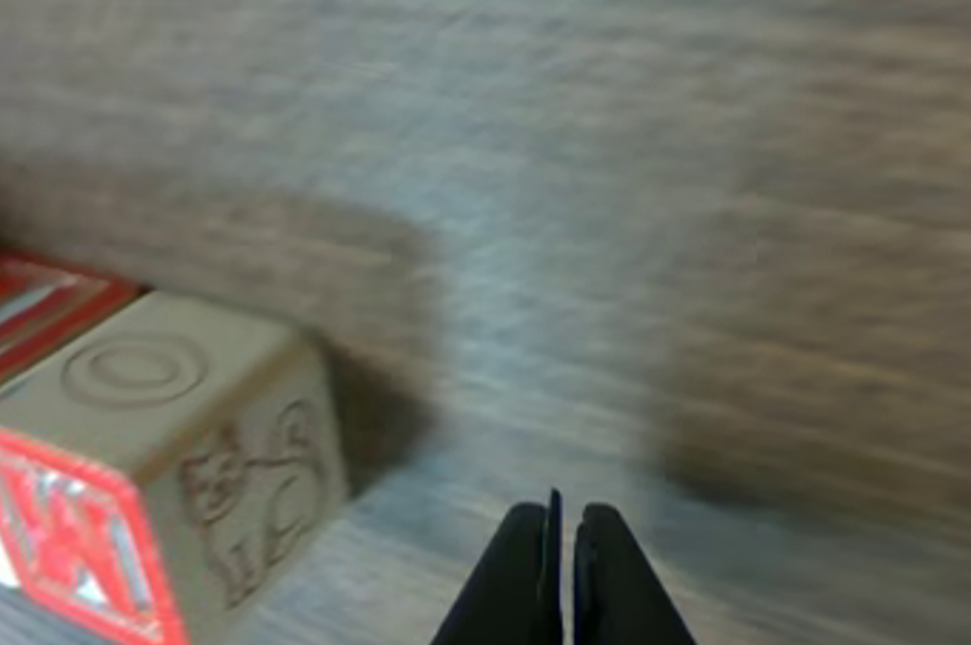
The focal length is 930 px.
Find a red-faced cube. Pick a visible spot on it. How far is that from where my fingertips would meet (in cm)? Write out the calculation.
Where the fingertips would meet: at (562, 549), depth ≈ 9.5 cm
Red-faced cube: at (152, 452), depth ≈ 9.9 cm
Ahead = object depth - fingertip depth = 9.9 - 9.5 = 0.4 cm
Right of the fingertips ≈ -4.4 cm
Down from the fingertips ≈ -0.9 cm
Straight-line distance = √(ahead² + right² + down²) = √(0.4² + (-4.4)² + (-0.9)²) = 4.5 cm
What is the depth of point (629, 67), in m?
0.083
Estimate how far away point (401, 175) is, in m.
0.100
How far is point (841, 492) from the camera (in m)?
0.093
